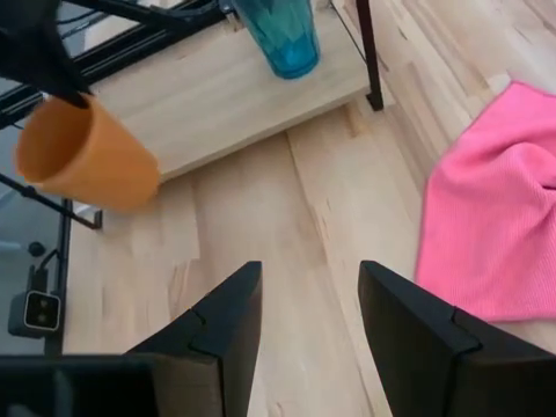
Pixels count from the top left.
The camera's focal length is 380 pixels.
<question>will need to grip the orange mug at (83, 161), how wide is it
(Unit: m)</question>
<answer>The breadth of the orange mug at (83, 161) is about 0.079 m.</answer>
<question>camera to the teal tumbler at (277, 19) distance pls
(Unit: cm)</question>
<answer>The range from the camera to the teal tumbler at (277, 19) is 38.2 cm.</answer>
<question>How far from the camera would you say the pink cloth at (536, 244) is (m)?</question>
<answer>Relative to the camera, the pink cloth at (536, 244) sits at a depth of 0.308 m.</answer>
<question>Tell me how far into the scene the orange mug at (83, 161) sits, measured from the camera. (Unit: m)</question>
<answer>The camera sees the orange mug at (83, 161) at a depth of 0.283 m.</answer>
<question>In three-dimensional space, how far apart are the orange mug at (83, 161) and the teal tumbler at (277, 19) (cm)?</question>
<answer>The vector from the orange mug at (83, 161) to the teal tumbler at (277, 19) has a length of 23.8 cm.</answer>
